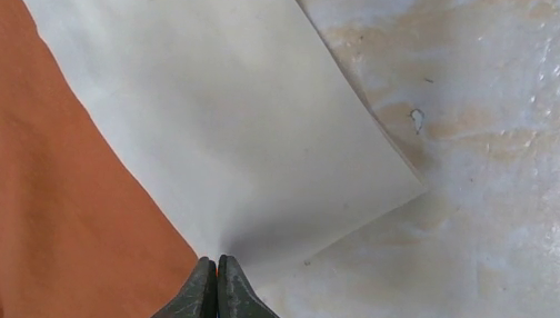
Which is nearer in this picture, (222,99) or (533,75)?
(533,75)

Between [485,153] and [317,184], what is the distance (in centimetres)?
4.6

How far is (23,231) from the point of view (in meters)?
0.193

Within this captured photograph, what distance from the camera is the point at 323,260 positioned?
0.510 feet

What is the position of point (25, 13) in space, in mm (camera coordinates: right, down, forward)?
(-92, -52, 168)

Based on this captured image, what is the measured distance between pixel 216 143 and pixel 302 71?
0.036m

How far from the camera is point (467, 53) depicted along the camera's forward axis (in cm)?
12.7

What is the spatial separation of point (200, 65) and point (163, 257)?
7.3cm

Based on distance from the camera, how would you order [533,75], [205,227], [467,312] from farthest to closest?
[205,227] > [467,312] > [533,75]

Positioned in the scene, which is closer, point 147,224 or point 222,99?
point 222,99

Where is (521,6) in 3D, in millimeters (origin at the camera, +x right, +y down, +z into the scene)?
(56, -35, 121)

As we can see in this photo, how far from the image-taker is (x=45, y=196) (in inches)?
7.34

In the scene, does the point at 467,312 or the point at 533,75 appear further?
the point at 467,312

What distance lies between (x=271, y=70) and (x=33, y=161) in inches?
4.19

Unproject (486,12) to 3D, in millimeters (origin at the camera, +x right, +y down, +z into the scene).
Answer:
(49, -35, 124)

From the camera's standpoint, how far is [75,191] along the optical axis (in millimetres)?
183

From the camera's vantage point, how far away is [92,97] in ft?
0.546

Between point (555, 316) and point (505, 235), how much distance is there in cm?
2.7

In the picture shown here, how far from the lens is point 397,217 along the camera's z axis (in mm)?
144

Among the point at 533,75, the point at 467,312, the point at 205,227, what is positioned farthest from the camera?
the point at 205,227

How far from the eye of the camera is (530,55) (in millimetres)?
123

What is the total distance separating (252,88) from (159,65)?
0.032m

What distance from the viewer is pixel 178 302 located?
100mm
